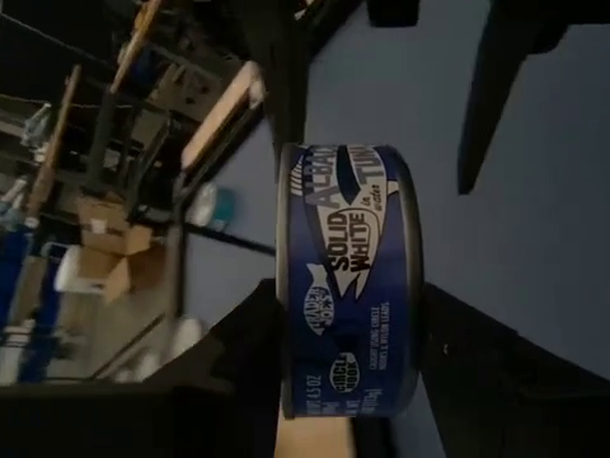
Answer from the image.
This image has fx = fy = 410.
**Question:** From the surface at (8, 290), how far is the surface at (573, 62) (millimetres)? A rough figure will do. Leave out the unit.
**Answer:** 5226

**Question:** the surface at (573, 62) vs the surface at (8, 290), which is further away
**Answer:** surface at (8, 290)

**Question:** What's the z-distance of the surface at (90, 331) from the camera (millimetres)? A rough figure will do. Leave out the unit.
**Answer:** 4521

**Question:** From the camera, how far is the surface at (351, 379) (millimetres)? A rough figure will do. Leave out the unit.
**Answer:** 101

